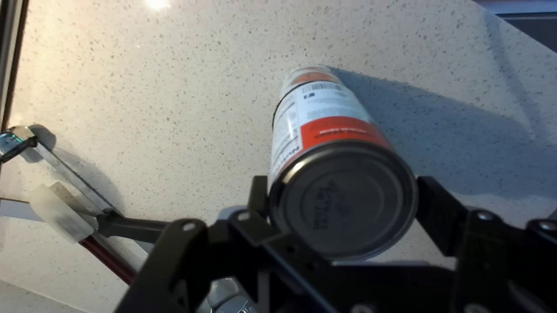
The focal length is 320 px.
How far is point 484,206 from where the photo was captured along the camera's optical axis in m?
0.404

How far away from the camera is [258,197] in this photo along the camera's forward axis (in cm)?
13.6

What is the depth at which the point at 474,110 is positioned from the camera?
0.357 metres

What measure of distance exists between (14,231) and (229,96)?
37.1 centimetres

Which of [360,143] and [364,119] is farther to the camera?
[364,119]

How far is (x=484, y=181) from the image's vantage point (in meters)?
0.390

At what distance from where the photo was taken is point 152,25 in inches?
13.25

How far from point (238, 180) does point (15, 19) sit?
0.291m

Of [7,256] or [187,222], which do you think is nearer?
[187,222]

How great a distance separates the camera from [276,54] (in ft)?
1.124

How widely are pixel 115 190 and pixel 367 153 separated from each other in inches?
14.83

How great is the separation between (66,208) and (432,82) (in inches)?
18.35

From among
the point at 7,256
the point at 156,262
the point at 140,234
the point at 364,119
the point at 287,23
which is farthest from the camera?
the point at 7,256

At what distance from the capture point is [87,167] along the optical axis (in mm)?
405

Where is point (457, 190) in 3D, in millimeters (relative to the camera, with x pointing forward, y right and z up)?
(396, 219, -41)

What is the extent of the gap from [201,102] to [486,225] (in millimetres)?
314

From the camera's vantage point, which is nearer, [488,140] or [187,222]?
[187,222]

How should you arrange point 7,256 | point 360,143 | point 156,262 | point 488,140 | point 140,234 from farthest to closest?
point 7,256 > point 140,234 > point 488,140 > point 360,143 > point 156,262

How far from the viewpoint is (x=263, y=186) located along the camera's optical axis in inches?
5.77

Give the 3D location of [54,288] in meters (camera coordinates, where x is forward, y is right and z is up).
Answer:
(0.490, -0.347, -0.200)

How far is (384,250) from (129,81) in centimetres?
32.7

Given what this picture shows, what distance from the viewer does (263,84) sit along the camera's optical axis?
14.00 inches

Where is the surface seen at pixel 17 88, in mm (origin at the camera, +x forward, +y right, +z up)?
(369, -303, 81)
